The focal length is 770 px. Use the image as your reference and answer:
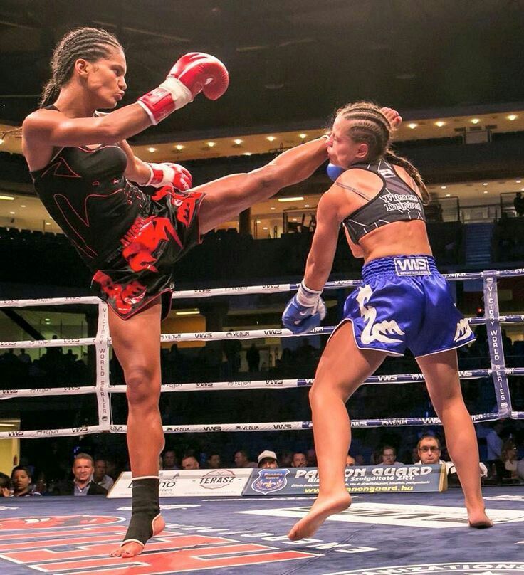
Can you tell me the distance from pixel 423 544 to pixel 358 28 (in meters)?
13.0

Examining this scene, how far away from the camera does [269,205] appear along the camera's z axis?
19.0 meters

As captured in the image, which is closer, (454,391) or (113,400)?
(454,391)

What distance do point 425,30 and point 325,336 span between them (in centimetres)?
576

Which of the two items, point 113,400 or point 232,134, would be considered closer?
point 113,400

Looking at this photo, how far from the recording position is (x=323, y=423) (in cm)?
189

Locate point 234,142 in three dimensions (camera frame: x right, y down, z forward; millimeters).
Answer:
(-630, -3330, 17672)

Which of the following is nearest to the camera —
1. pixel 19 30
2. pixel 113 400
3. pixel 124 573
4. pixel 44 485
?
pixel 124 573

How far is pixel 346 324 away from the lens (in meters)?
1.96

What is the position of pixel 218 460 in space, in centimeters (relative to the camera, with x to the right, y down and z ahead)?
(-43, 171, 760)

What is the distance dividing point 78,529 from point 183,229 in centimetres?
95

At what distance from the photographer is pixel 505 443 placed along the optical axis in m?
7.03

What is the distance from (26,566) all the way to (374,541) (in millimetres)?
798

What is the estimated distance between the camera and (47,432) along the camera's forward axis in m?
3.96

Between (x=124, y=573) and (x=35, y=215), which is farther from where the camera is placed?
(x=35, y=215)

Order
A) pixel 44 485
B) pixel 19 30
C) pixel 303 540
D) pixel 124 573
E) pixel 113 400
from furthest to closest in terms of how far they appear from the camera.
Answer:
pixel 19 30 > pixel 113 400 > pixel 44 485 > pixel 303 540 > pixel 124 573

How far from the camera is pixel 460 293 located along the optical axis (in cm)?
1393

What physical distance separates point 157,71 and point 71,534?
44.6 ft

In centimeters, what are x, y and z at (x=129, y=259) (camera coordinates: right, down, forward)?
(-34, -7, 195)

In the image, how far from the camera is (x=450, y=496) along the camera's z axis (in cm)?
301

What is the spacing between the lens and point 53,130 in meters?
1.75

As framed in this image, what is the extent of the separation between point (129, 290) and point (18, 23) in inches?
471

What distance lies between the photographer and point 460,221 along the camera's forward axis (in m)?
13.3
